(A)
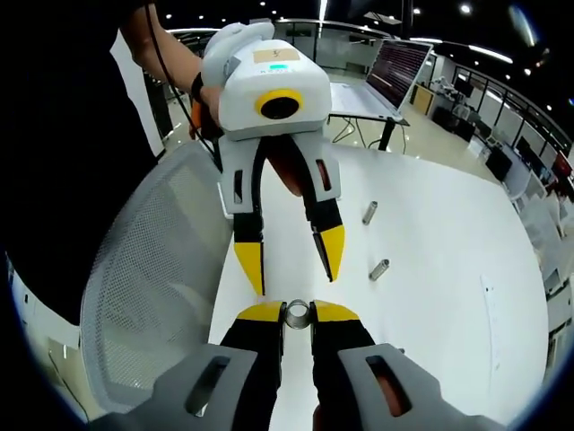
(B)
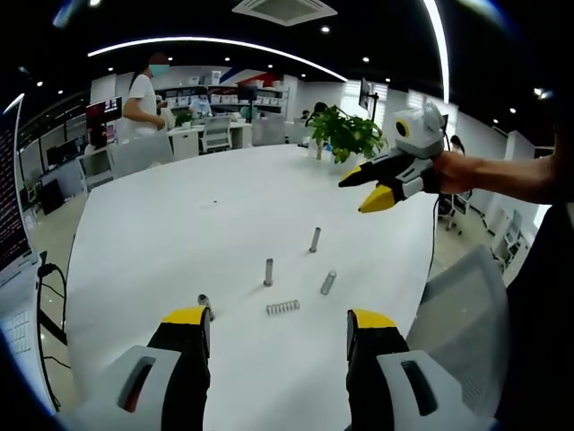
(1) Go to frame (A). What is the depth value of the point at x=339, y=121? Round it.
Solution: Around 2.51 metres.
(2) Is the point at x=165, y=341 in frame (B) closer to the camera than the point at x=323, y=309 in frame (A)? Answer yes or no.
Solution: Yes.
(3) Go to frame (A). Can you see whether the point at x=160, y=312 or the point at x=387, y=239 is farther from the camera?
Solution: The point at x=387, y=239.
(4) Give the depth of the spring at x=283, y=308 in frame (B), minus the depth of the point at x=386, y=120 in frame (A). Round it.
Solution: -0.13 metres.
